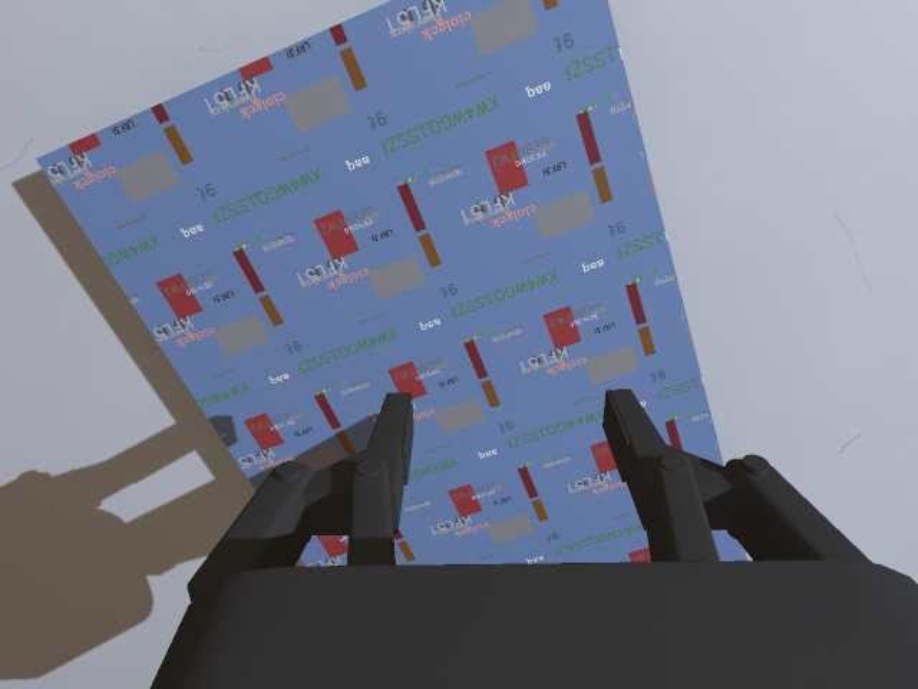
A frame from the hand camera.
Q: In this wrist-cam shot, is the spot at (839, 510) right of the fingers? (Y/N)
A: Y
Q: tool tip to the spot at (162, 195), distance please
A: That's about 113 mm.
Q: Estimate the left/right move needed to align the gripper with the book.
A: 25 mm to the left to line up with the book.
